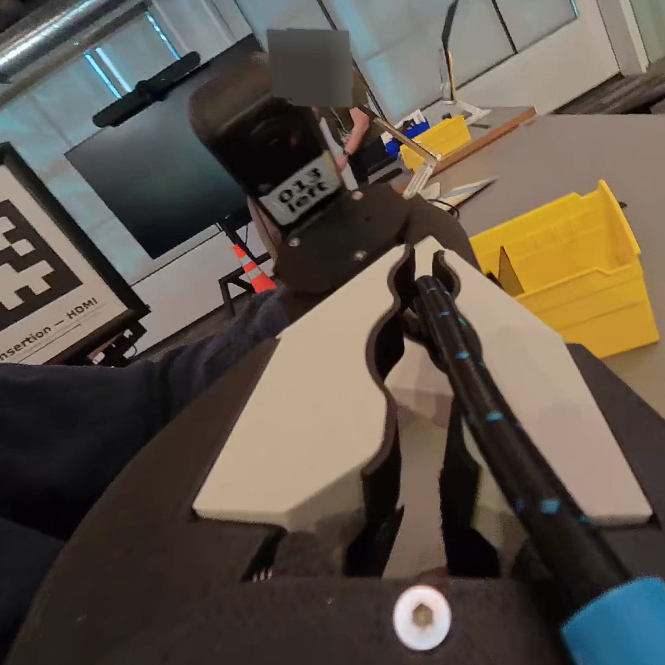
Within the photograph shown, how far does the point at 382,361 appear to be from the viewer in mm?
102

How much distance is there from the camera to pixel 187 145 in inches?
145.56

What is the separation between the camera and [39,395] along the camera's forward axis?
1.402ft

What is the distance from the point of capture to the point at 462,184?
4.591 feet

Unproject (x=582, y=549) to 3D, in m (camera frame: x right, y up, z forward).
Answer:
(0.032, -0.027, 0.057)

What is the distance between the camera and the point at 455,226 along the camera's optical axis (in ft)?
0.670

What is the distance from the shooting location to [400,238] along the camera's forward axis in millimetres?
217

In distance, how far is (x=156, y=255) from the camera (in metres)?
4.120

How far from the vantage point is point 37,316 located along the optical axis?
2.601ft

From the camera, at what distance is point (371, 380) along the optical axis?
8.6cm

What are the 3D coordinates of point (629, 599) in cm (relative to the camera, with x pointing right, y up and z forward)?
(3.3, -2.9, 4.9)

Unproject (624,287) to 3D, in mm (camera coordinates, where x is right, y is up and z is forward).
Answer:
(253, 40, 358)
